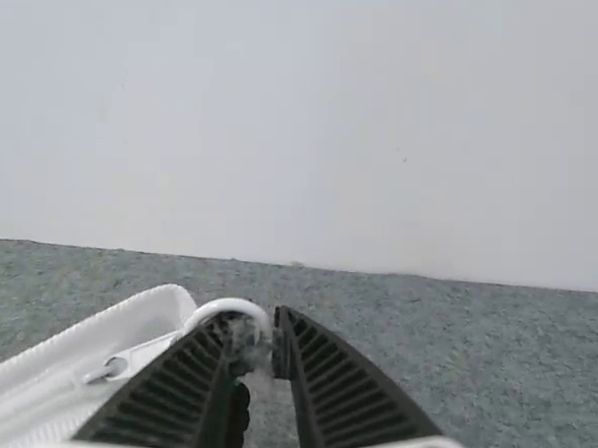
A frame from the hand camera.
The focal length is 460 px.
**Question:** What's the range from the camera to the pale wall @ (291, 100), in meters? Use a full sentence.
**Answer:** The camera is separated from the pale wall @ (291, 100) by 0.388 meters.

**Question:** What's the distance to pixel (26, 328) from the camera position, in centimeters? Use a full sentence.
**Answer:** Pixel (26, 328) is at a depth of 38.3 centimeters.

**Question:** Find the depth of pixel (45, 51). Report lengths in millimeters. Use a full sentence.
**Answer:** The camera is separated from pixel (45, 51) by 382 millimeters.

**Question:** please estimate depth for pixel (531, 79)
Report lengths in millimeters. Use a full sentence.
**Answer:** Along the camera's viewing axis, pixel (531, 79) is 359 millimeters out.

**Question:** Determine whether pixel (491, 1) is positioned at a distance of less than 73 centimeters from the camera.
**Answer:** Yes.

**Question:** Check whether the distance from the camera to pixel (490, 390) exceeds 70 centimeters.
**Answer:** No.

